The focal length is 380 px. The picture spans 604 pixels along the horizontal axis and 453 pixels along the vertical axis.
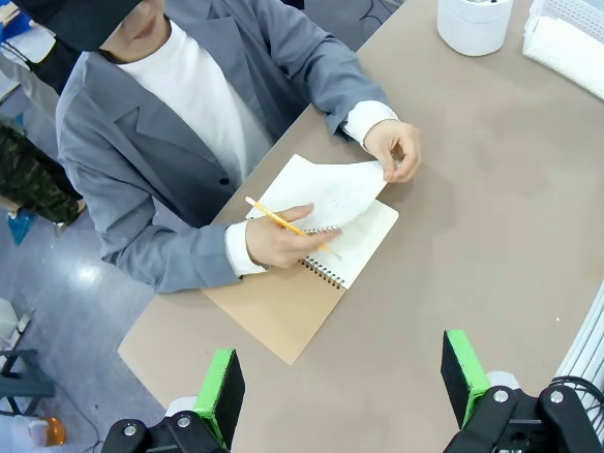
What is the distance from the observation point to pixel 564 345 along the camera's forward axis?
1.441 ft

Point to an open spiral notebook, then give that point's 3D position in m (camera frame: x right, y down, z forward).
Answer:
(279, 307), at (-0.034, 0.123, 0.560)

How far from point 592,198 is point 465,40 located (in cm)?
36.2

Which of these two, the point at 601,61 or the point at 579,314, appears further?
the point at 601,61

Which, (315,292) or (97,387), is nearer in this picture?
(315,292)

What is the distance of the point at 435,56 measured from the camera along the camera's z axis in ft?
2.099

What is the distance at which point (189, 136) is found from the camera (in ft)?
1.857

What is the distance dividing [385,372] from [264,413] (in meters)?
0.192

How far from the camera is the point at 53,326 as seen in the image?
1.687 meters

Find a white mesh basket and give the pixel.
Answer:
(591,28)

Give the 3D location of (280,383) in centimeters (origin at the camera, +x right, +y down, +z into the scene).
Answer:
(-3.2, 23.3, 52.4)

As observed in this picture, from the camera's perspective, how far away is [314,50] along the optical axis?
24.59 inches

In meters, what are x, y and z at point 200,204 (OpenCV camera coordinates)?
(-0.194, -0.043, 0.693)

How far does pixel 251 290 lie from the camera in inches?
22.79

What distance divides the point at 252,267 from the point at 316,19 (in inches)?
73.35

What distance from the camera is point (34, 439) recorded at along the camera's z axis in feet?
4.313

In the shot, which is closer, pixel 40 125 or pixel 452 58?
pixel 452 58

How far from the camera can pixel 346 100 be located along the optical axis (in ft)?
1.877

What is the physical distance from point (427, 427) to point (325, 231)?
0.324m

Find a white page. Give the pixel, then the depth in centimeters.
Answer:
[334,194], 58.8 centimeters

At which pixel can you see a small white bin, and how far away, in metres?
(476, 19), 0.533 metres
